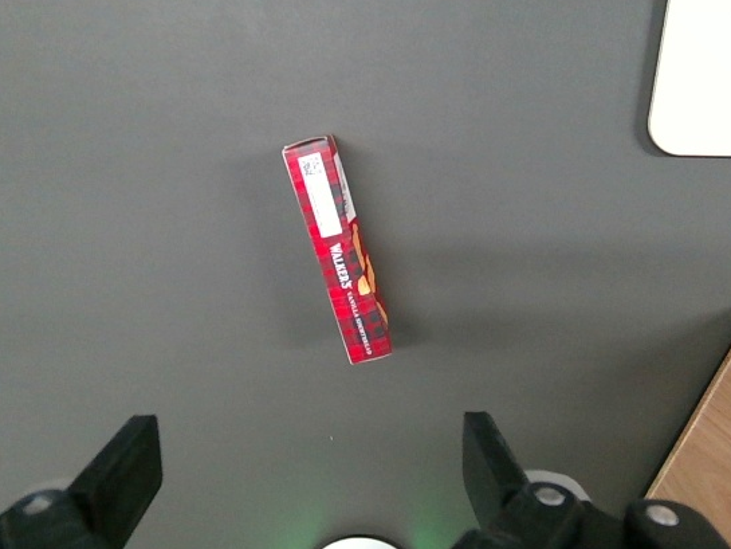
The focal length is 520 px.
Tell me whether the tray at 719,42 is left or right of the red cookie box at 342,250 in the image.
(A) right (B) left
Answer: A
In the displayed image, does the tray at 719,42 lie down or up relative to the red cookie box at 342,250?
(A) down (B) up
Answer: B
Would the red cookie box at 342,250 turn out too wide for fingers spreading to 3 inches?
(A) No (B) Yes
Answer: A
